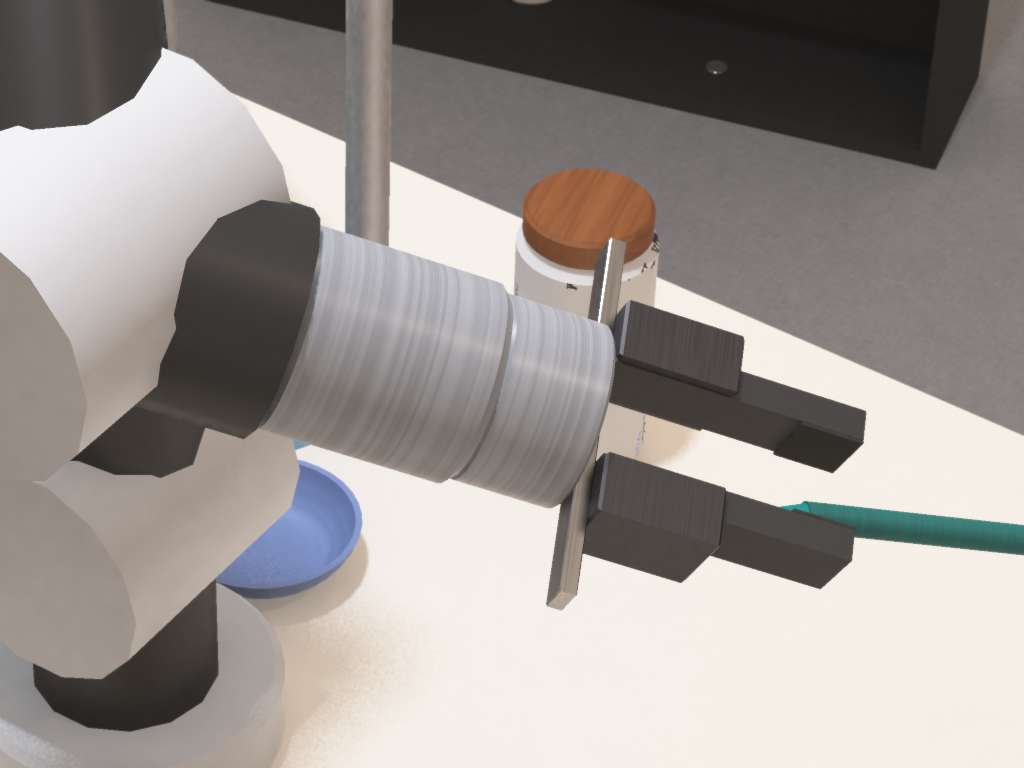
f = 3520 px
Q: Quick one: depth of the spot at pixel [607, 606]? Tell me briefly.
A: About 5.0 feet from the camera.
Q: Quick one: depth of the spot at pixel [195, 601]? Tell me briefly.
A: About 4.5 feet from the camera.
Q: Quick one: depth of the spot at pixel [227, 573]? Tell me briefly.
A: About 5.0 feet from the camera.
